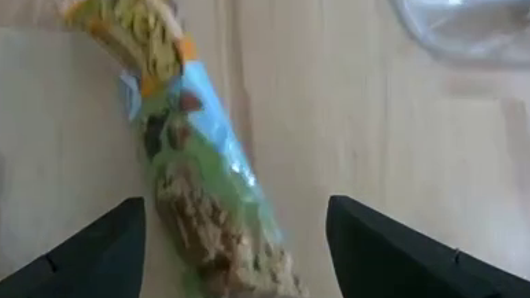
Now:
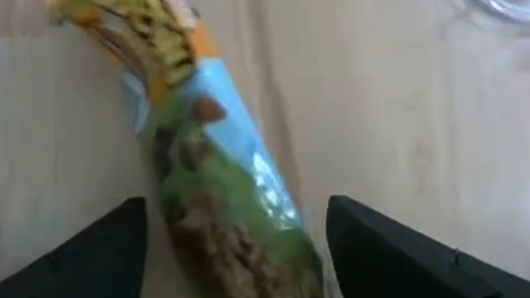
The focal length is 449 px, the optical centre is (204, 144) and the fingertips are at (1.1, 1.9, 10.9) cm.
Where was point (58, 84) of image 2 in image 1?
[64, 74]
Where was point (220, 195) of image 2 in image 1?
[197, 170]
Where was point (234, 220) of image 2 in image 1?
[208, 189]
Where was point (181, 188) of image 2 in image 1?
[167, 163]
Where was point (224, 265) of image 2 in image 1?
[199, 223]
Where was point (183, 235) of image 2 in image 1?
[166, 199]
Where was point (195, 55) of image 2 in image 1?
[182, 60]
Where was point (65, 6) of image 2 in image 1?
[76, 15]
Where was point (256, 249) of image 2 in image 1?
[224, 212]
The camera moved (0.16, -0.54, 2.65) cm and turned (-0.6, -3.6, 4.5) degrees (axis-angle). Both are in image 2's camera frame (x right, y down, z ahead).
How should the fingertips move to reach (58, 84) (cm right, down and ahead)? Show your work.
In image 1: (64, 74)
Lens distortion: small
Without the rotation = (64, 74) rotated by (0.6, 3.6, -4.5) degrees = (89, 80)
Shift in x = 89 − 58 = 31 px
Pixels from centre = 89 − 204 = -115 px
Depth = (focal length × move right − pixels from centre × move ahead) ÷ shift = (449 × 0.16 − (-115) × 2.65) ÷ 31 = (71.84 − (-304.75)) ÷ 31 = 376.59 ÷ 31 = 12.1 cm
Right of the camera = (x − centre x) × depth ÷ focal length = (58 − 204) × 12.1 ÷ 449 = -3.9 cm
Down from the camera = (y − centre y) × depth ÷ focal length = (84 − 144) × 12.1 ÷ 449 = -1.6 cm
From the fingertips = (right, down, depth) − fingertips = (-3.9, -1.6, 12.1) − (1.1, 1.9, 10.9) = (-5.0, -3.5, 1.2) cm
Between the fingers? no
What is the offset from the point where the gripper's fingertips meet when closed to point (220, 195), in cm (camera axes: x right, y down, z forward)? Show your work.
In image 1: (197, 170)
Lens distortion: small
Without the rotation = (197, 170) rotated by (0.6, 3.6, -4.5) degrees = (227, 165)
Shift in y = 165 − 195 = -30 px
Pixels from centre = 165 − 144 = 21 px
Depth = (focal length × move down − pixels from centre × move ahead) ÷ shift = (449 × (-0.54) − 21 × 2.65) ÷ (-30) = (-242.46 − 55.65) ÷ (-30) = -298.11 ÷ (-30) = 9.9 cm
Right of the camera = (x − centre x) × depth ÷ focal length = (220 − 204) × 9.9 ÷ 449 = 0.4 cm
Down from the camera = (y − centre y) × depth ÷ focal length = (195 − 144) × 9.9 ÷ 449 = 1.1 cm
From the fingertips = (right, down, depth) − fingertips = (0.4, 1.1, 9.9) − (1.1, 1.9, 10.9) = (-0.7, -0.8, -1.0) cm
Between the fingers? maybe
